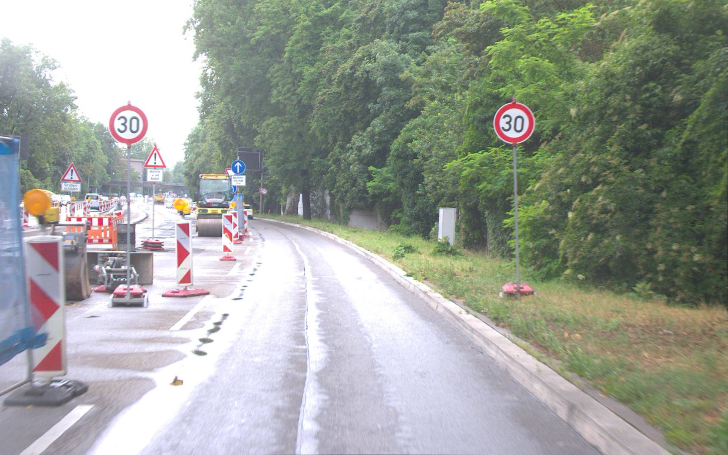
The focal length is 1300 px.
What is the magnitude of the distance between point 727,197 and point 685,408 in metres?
13.1

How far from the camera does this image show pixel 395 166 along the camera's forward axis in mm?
62353

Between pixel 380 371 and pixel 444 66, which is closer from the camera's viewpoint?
pixel 380 371

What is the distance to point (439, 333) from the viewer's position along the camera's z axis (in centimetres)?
1571

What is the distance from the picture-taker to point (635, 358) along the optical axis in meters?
11.5

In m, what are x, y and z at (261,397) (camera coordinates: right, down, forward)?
(-0.79, 1.37, 10.26)

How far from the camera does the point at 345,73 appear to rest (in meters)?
69.0

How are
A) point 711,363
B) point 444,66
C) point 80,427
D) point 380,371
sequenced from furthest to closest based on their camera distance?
1. point 444,66
2. point 380,371
3. point 711,363
4. point 80,427

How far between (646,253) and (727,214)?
1.46 meters

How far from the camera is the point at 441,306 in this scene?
1964 centimetres

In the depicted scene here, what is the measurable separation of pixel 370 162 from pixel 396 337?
49.4 m

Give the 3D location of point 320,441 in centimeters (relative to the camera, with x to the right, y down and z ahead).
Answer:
(-27, 142, 848)

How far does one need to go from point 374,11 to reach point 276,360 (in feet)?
194

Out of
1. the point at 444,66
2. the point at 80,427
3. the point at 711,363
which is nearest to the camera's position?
the point at 80,427

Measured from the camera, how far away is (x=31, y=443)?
8218 mm

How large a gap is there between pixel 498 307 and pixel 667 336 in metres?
3.43

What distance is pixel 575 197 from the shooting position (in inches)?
933

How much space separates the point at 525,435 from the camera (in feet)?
28.7

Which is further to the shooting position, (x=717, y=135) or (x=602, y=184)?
(x=602, y=184)

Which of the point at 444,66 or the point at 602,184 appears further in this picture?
the point at 444,66

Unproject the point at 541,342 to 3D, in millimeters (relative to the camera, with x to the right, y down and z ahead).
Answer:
(1883, 1242, 13592)

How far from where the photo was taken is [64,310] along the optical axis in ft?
33.1

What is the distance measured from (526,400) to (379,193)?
185 ft
